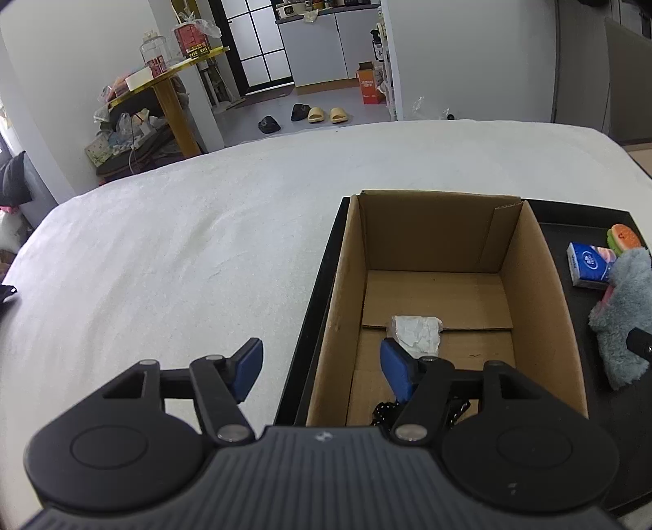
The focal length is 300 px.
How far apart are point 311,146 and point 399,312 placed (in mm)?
430

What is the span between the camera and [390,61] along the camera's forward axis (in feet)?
3.97

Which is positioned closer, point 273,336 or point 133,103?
point 273,336

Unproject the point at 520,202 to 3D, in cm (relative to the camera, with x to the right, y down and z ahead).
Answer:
(16.5, -5.8, 20.9)

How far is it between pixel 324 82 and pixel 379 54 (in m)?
1.03

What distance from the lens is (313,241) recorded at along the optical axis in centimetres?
38.0

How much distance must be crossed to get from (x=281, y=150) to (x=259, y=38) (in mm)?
2704

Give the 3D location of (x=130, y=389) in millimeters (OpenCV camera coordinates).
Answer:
(-60, 37, 77)

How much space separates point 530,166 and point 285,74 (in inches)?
114.96

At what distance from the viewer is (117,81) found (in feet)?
2.41

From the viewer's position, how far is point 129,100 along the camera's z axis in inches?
45.06

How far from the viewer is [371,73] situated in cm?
167.9

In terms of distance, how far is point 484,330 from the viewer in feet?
0.77

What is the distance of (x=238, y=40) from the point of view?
7.556ft

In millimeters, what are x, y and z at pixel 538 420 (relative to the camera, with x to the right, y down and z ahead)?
(53, 36, 53)

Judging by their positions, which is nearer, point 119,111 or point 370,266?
point 370,266

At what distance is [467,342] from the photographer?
0.23m

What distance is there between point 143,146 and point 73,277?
2.979 feet

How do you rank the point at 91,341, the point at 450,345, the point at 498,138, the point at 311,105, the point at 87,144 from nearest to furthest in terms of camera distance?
the point at 450,345, the point at 91,341, the point at 498,138, the point at 87,144, the point at 311,105

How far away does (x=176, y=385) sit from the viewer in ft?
0.29

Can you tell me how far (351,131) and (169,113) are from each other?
0.79 meters

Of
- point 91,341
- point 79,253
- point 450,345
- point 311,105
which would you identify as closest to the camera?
point 450,345

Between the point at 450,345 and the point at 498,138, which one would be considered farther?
the point at 498,138
